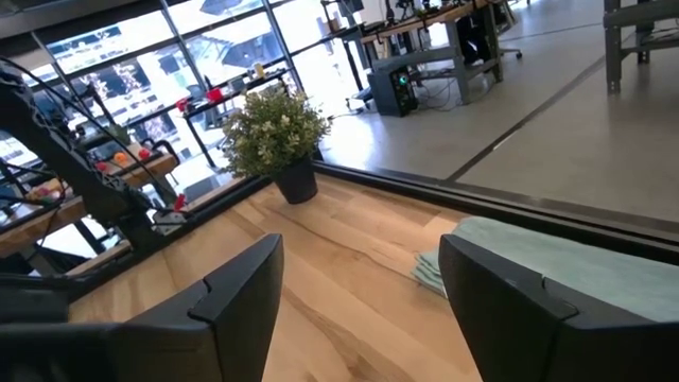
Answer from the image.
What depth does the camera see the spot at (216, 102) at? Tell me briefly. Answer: Roughly 310 cm from the viewpoint.
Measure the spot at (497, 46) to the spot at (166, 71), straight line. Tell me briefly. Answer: Somewhere around 320 cm.
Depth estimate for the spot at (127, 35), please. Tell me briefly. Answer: I'd estimate 338 cm.
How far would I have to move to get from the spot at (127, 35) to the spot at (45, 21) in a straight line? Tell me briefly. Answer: My estimate is 68 cm.
